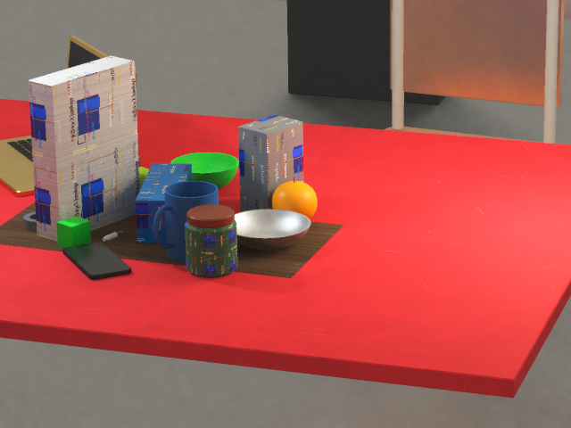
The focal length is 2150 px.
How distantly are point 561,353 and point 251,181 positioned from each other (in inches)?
60.55

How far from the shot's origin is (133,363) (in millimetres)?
5016

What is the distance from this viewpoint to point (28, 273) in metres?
3.494

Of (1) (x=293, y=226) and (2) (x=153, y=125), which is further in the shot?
(2) (x=153, y=125)

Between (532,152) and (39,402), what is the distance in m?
1.373

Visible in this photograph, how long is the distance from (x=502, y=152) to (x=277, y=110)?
293.2 centimetres

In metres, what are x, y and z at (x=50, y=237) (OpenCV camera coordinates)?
(-0.397, 0.040, 3.639)

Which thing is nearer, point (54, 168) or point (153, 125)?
point (54, 168)

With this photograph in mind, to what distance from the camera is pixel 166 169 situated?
374.7 centimetres

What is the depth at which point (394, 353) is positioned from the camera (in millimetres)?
3157

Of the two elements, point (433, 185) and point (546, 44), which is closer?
point (433, 185)

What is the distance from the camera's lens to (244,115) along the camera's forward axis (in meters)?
6.906

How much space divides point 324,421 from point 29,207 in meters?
1.141

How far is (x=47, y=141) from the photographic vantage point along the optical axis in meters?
3.579

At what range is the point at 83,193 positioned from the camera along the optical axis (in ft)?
11.955

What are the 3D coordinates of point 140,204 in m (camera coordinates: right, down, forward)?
(-0.242, -0.016, 3.596)

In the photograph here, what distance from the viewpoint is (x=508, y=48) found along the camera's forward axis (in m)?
5.000
